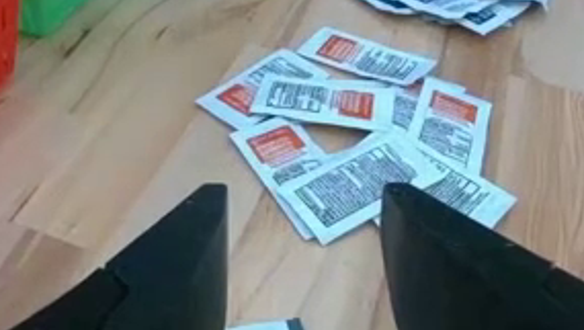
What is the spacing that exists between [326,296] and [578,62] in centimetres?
20.5

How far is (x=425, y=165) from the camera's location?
0.280 metres

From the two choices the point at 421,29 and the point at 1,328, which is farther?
the point at 421,29

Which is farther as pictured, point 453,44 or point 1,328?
point 453,44

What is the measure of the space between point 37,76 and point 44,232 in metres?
0.098

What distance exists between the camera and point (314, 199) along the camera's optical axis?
26.4 centimetres

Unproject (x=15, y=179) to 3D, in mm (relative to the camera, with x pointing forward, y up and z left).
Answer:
(261, -6, 111)

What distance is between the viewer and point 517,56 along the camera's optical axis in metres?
0.352

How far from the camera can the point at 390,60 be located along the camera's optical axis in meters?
0.336

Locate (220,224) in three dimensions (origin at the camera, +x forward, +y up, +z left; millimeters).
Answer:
(91, -8, 10)

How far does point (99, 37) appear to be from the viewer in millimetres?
336

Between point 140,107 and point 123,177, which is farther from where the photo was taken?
point 140,107

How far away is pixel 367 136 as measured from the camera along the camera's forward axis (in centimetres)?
29.0

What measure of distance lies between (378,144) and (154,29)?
0.138 meters

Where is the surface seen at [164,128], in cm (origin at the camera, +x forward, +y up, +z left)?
(29.0, 1.7, 5.6)

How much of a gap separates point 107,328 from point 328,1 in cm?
33.7

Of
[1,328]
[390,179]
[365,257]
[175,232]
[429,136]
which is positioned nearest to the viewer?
[175,232]

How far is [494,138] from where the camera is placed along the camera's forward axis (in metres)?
0.302

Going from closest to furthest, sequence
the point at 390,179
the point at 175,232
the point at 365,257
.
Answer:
the point at 175,232, the point at 365,257, the point at 390,179

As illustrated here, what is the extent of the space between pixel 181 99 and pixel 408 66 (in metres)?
0.115

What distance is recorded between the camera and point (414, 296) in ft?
0.306

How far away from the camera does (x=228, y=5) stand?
1.204 feet
